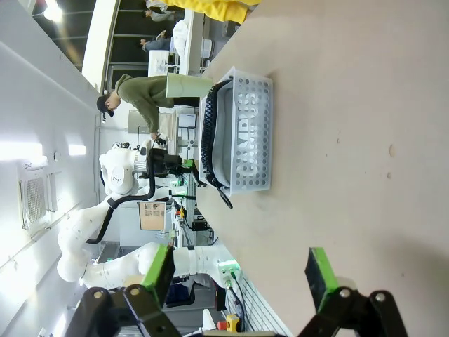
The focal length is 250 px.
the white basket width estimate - 9.7 cm
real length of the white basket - 20.1 cm
